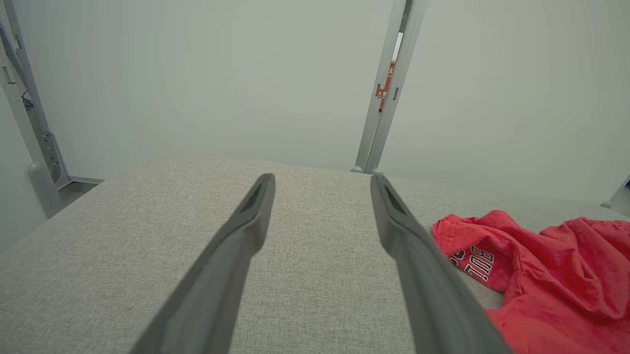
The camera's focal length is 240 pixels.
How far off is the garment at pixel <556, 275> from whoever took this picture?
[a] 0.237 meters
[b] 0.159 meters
[a]
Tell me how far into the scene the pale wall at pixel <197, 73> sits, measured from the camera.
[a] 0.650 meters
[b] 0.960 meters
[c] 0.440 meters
[a]
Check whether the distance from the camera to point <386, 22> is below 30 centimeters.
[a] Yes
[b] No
[b]
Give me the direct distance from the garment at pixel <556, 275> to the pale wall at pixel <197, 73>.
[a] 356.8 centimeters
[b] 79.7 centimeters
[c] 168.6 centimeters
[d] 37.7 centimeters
[b]
